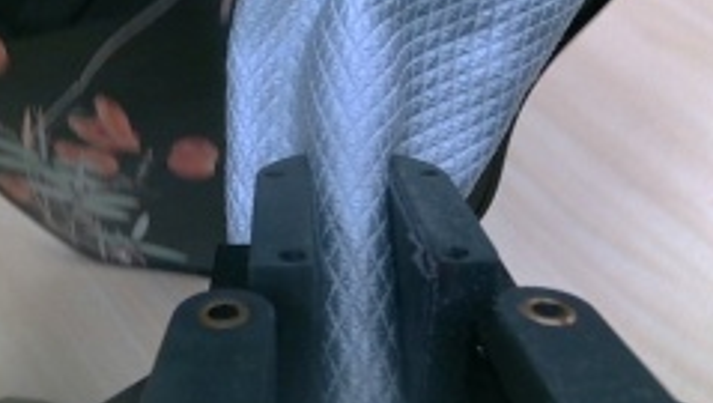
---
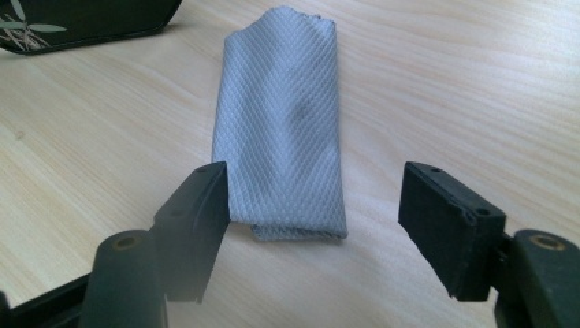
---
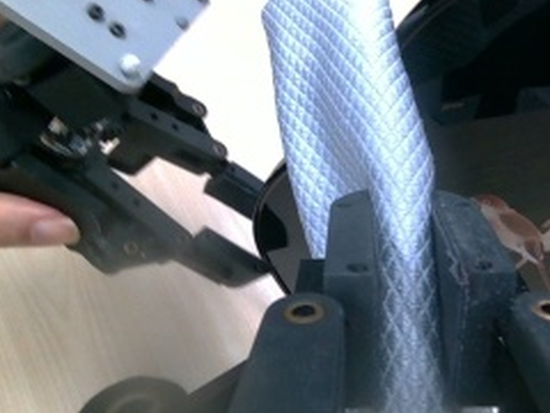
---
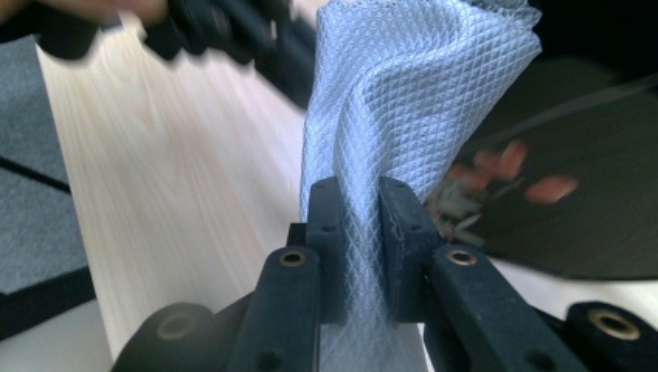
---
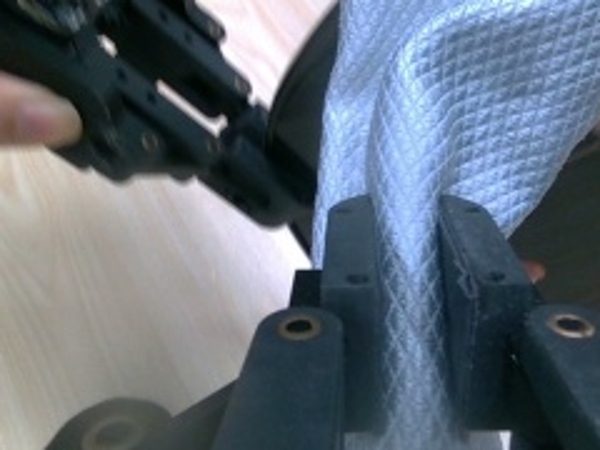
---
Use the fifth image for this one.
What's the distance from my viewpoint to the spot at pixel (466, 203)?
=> 8.8 cm.
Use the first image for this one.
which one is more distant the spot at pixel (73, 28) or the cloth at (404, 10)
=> The spot at pixel (73, 28).
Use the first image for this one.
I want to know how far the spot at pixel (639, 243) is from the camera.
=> 30.4 cm.
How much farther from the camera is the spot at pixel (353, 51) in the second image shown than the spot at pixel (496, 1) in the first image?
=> 8.5 cm.
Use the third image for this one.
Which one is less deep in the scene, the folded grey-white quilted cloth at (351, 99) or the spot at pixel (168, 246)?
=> The folded grey-white quilted cloth at (351, 99).
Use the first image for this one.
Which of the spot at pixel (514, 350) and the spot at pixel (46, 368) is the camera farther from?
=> The spot at pixel (46, 368).
